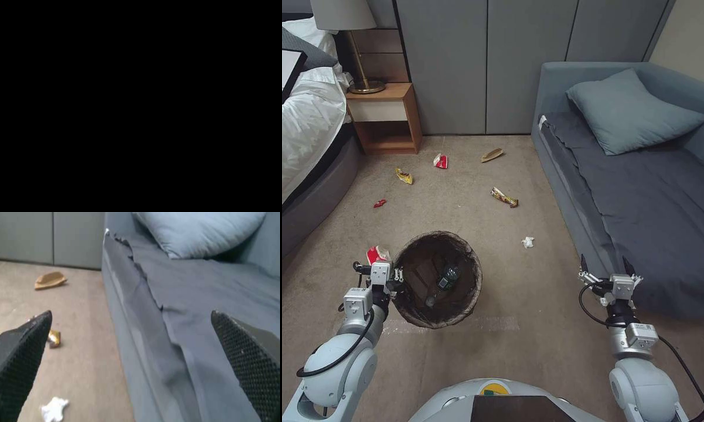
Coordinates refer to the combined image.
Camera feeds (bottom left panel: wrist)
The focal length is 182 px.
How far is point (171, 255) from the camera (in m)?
0.747
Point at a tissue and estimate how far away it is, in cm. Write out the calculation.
Location: (54, 409)
Endpoints: (49, 402), (62, 419)
Size in pixels = √((62 - 49)² + (419 - 402)²) = 21 px
Actual size ≈ 6.3 cm
Distance = focal length × actual size / size in pixels = 182 × 6.3 / 21 = 54.6 cm
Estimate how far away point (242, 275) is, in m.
0.689
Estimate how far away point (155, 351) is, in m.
0.330
